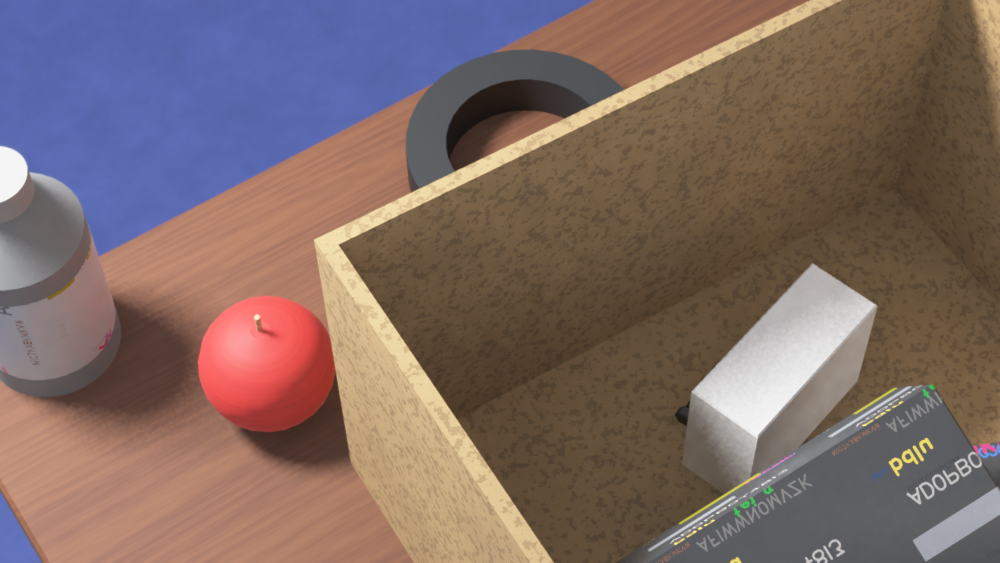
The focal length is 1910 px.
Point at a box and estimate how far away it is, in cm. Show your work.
Position in the image: (778, 381)
Opposite edges: (695, 472), (861, 295)
Size in the image = √((861 - 695)² + (472 - 295)²) = 243 px
Physical size ≈ 10.4 cm
Distance = focal length × physical size / size in the image = 1910 × 10.4 / 243 = 81.7 cm
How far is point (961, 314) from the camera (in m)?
0.878
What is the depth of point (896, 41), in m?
0.813
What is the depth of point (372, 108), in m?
2.122
